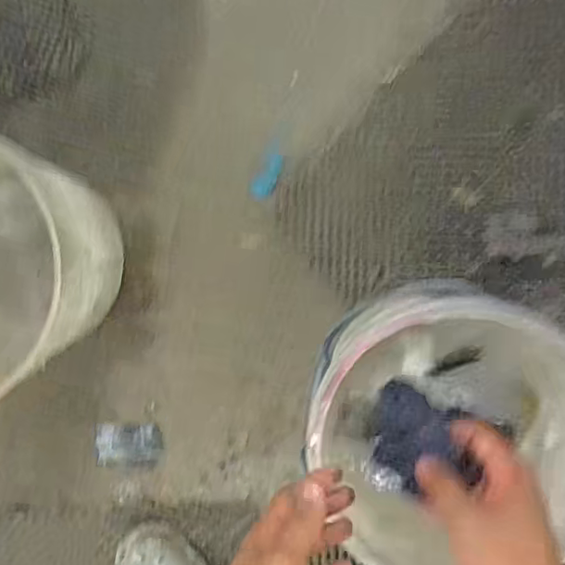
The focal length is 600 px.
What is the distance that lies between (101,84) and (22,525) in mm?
688

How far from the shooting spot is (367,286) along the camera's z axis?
35.05 inches

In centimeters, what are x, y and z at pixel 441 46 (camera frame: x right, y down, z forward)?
(22.6, -33.6, 85.7)

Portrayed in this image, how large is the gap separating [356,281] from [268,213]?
0.537 feet

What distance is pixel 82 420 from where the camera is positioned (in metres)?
0.925

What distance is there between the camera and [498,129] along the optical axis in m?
0.858

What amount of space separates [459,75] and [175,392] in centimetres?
62.5

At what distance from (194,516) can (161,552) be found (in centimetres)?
6.8

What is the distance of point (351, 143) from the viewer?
2.858ft

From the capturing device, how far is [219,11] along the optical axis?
86.5 centimetres

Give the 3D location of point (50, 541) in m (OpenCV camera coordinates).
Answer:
(-0.362, 0.404, 0.940)

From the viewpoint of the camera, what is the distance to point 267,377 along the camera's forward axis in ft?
2.995

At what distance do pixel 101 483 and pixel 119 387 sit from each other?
0.153 meters

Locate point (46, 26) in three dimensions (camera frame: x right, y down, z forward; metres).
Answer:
(-0.350, -0.381, 0.894)

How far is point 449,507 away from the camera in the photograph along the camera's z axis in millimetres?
413

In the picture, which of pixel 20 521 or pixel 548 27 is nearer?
pixel 548 27

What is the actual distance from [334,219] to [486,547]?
56.1cm

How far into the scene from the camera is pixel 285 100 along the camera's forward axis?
870 millimetres

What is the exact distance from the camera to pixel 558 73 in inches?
33.38
